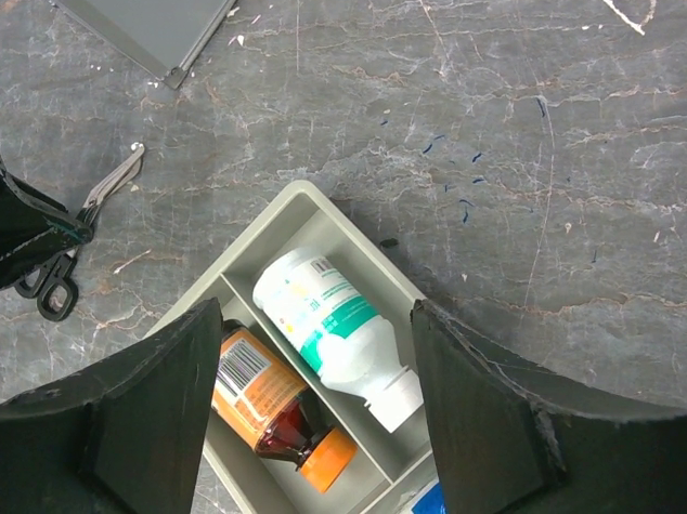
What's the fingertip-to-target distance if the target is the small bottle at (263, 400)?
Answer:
about 103 millimeters
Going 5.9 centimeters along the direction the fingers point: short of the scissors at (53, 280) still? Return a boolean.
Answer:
true
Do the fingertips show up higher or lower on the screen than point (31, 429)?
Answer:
higher
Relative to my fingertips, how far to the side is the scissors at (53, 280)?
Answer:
left 195 millimeters
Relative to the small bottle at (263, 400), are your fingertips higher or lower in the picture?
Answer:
higher
